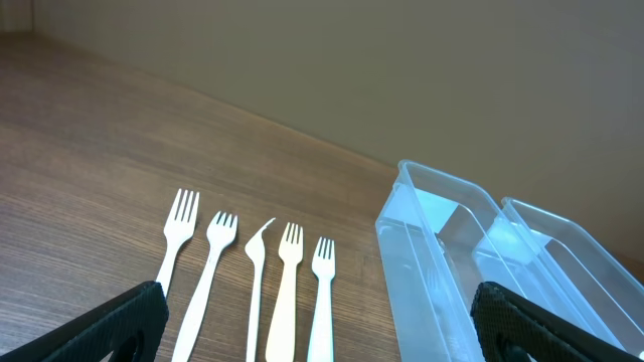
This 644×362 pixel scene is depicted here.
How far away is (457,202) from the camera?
0.446 metres

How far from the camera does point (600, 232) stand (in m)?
0.688

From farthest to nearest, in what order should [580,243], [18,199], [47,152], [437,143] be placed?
1. [437,143]
2. [580,243]
3. [47,152]
4. [18,199]

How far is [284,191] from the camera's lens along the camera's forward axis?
1.448 feet

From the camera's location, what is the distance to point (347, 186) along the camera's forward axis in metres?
0.518

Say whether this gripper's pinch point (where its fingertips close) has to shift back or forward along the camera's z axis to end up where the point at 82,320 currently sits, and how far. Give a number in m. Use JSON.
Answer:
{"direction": "back", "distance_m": 0.026}

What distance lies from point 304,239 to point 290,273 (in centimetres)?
5.9

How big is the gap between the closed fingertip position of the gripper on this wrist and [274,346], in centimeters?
19.2

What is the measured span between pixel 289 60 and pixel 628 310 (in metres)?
0.575

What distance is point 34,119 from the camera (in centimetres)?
37.6

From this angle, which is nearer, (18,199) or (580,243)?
(18,199)

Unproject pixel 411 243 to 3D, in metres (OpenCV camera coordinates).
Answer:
(0.091, 0.064, 0.336)

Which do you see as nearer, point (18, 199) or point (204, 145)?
point (18, 199)

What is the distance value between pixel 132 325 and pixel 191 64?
59.0 cm

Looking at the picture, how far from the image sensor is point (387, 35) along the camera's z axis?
20.75 inches

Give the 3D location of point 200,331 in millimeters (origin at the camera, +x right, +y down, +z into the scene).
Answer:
(-94, 114, 249)

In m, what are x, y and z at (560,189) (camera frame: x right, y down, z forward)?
(0.472, 0.015, 0.642)

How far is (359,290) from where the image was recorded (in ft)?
1.134

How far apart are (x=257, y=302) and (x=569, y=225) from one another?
435 millimetres

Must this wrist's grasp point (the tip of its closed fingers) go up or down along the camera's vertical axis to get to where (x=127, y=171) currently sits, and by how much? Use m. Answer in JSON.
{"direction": "up", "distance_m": 0.046}

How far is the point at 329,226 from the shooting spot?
41.5 centimetres

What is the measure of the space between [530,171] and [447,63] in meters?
0.277

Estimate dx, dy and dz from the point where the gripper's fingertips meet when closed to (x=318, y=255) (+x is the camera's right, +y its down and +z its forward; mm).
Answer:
(-4, 47, 262)

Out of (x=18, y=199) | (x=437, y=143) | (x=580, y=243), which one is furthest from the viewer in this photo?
(x=437, y=143)

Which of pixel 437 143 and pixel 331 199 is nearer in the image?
pixel 331 199

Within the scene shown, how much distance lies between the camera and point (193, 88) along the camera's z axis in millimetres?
604

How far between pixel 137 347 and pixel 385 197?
47.5 cm
